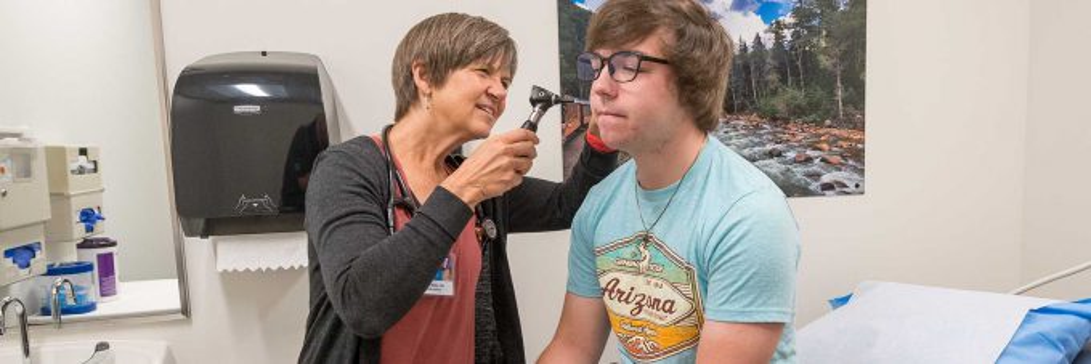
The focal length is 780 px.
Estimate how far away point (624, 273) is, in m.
1.341
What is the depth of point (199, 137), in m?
1.668
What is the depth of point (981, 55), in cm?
235.5
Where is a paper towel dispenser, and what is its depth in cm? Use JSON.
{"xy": [247, 140], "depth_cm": 168.2}
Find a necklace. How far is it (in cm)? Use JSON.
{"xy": [661, 212], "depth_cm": 132.1}
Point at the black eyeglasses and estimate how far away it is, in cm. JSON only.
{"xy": [615, 64], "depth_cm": 123.1}
